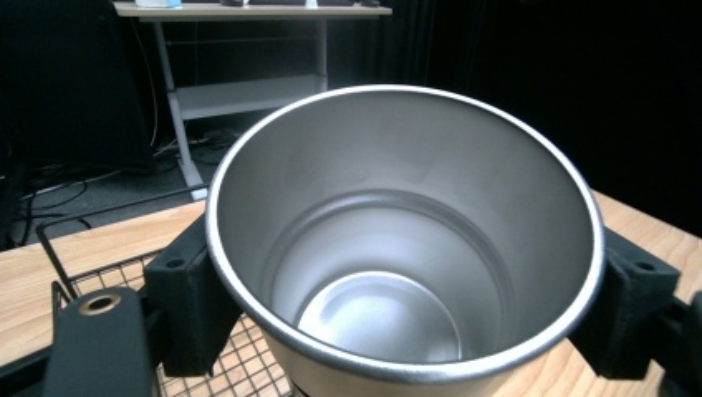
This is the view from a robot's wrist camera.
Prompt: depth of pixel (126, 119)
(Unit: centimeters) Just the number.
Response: 137.7

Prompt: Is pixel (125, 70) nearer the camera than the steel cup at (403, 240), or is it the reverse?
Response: steel cup at (403, 240)

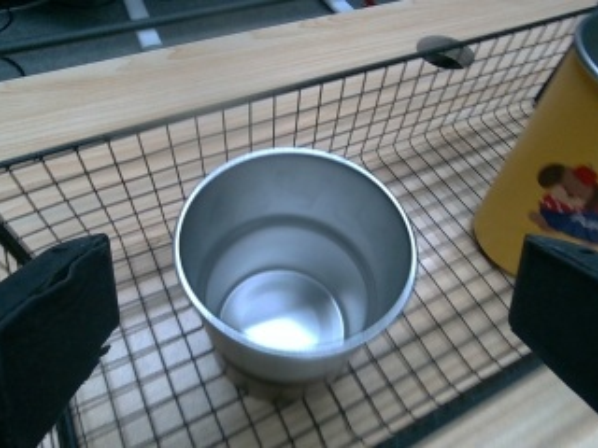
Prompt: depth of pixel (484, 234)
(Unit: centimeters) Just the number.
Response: 22.8

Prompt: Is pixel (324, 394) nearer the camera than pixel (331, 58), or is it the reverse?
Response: pixel (324, 394)

